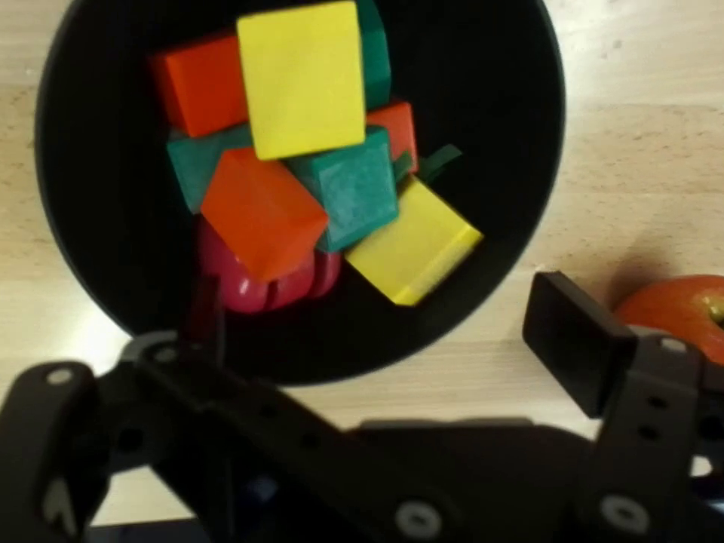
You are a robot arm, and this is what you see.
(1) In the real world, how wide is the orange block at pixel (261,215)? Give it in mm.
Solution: 42 millimetres
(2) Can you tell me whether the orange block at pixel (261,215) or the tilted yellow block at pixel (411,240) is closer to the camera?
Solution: the orange block
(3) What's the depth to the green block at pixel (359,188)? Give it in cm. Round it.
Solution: 18 centimetres
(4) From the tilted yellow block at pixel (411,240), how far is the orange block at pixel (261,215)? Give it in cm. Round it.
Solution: 6 centimetres
